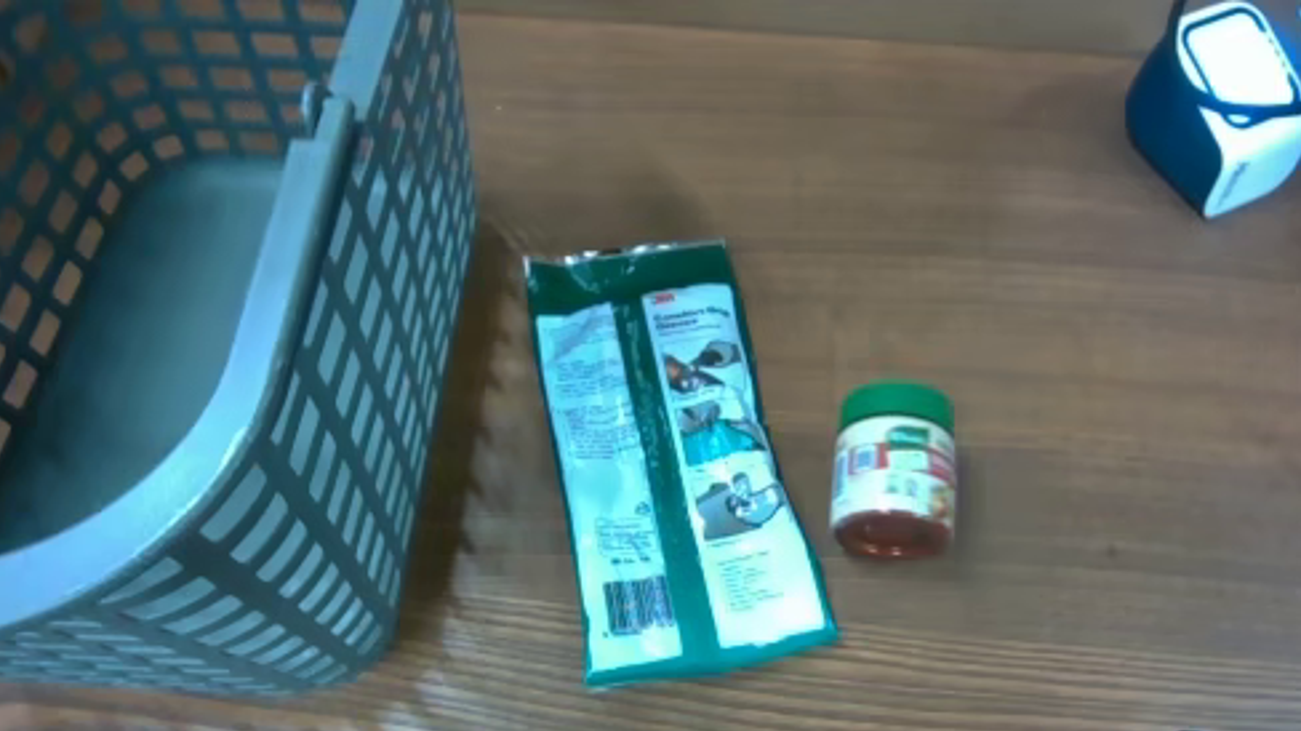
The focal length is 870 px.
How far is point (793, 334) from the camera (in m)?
0.574
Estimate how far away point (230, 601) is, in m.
0.283
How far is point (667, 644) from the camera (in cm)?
46.2
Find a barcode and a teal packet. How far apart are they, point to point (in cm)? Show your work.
Barcode: pixel (635, 598), depth ≈ 47.2 cm
Teal packet: pixel (694, 561), depth ≈ 48.4 cm
Gap in the image plane ≈ 3.7 cm
Depth gap = 48.4 - 47.2 = 1.2 cm
Straight-line distance = sqrt(gap in the image plane^2 + depth gap^2) = sqrt(3.7^2 + 1.2^2) = 3.9 cm
